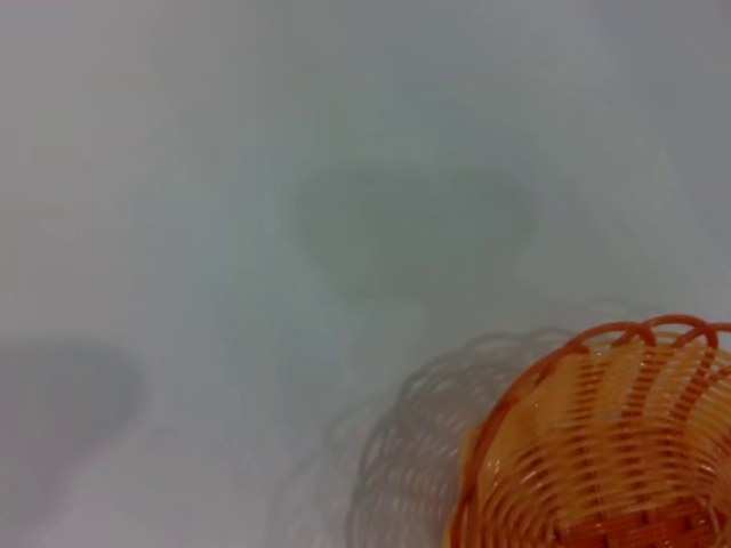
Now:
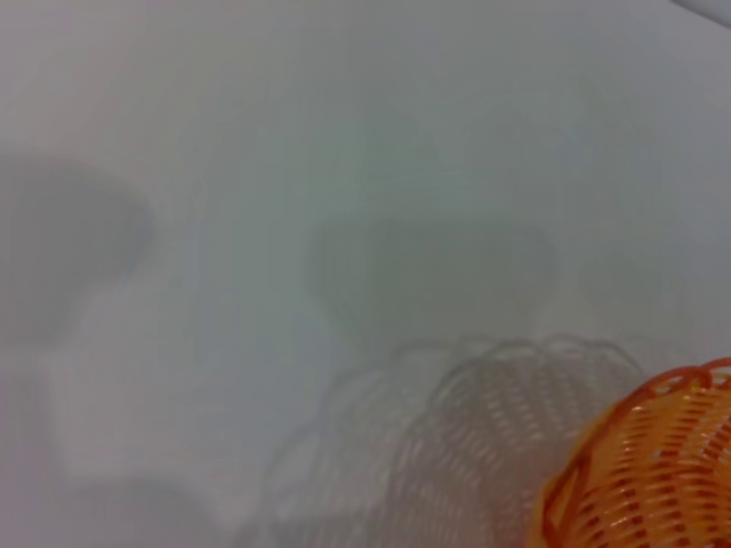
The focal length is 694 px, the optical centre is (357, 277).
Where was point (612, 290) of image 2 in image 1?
out of view
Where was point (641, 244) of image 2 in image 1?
out of view
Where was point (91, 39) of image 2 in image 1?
out of view
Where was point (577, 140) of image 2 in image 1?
out of view
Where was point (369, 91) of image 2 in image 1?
out of view
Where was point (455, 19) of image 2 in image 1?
out of view
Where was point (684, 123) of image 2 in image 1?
out of view
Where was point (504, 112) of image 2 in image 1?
out of view
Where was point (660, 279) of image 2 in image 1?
out of view
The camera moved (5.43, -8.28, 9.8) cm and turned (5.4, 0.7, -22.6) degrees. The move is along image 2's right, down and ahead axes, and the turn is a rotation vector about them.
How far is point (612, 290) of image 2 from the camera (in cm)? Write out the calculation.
In image 1: out of view, so can't triangulate
Estimated depth ≈ 30.4 cm
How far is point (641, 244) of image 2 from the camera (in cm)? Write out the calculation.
In image 1: out of view, so can't triangulate
Estimated depth ≈ 32.4 cm
